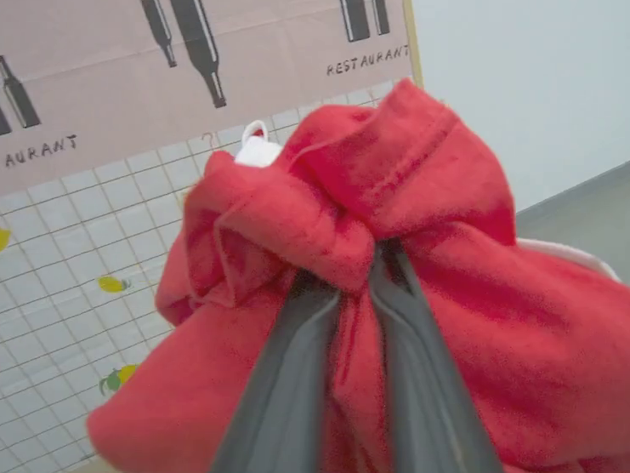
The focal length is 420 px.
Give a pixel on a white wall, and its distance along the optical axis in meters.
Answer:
(543, 40), 1.068 meters

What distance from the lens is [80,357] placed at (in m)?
0.77

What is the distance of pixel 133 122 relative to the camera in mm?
652

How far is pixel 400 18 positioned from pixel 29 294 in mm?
803

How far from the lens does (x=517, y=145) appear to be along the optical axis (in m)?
1.18

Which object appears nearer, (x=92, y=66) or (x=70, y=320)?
(x=92, y=66)

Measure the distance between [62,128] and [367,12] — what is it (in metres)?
0.54

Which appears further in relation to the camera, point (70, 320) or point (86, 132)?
point (70, 320)

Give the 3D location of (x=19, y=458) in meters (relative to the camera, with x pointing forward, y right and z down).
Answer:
(0.811, -0.555, 0.417)

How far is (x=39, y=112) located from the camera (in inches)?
23.81

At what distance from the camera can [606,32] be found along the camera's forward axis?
3.727ft

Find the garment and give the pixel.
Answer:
(475,338)

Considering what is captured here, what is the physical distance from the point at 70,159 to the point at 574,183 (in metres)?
1.42

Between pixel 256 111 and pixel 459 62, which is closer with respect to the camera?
pixel 256 111

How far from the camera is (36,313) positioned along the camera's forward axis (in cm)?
71.8

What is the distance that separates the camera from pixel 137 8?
0.59 metres

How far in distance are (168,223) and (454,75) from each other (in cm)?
78.0

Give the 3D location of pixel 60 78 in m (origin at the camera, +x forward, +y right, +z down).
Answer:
(0.597, -0.369, -0.230)

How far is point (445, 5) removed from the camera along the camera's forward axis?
3.073 feet
